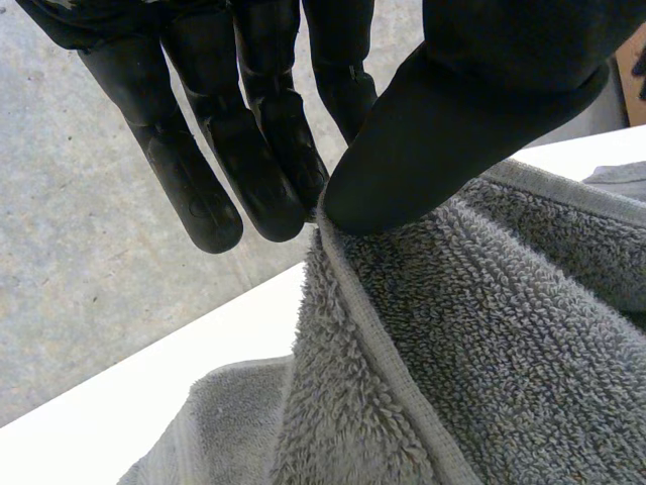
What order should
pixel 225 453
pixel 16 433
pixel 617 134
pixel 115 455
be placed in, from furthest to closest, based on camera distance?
1. pixel 617 134
2. pixel 16 433
3. pixel 115 455
4. pixel 225 453

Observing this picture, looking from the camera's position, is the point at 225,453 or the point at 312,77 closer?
the point at 225,453

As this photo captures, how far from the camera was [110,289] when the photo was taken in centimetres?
58.1

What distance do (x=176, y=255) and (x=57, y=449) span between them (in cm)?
29.0

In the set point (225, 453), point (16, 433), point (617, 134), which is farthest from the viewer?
point (617, 134)

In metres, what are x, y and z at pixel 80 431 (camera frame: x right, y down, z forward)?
(-0.271, 0.207, 0.437)

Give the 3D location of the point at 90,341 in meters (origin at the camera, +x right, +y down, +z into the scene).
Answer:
(-0.340, 0.138, 0.572)

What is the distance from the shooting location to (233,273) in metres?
0.662

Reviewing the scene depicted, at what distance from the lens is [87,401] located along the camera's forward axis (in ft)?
1.656

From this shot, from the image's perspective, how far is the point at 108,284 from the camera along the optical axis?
580 mm

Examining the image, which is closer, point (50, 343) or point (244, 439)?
point (244, 439)

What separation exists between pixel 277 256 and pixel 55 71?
0.417 m

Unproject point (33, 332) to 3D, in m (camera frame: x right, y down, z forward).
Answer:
(-0.400, 0.120, 0.541)

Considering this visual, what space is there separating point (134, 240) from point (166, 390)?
243mm

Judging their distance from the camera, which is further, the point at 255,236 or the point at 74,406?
the point at 255,236

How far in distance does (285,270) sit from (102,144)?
1.121ft

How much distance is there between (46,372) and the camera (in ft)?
1.801

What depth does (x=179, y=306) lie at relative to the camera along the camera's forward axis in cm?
62.5

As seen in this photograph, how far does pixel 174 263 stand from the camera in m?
0.620

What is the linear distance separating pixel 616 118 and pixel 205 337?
1.297 metres

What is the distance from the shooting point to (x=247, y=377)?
280mm

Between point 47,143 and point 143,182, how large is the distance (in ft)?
0.424

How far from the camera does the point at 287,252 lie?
703 millimetres
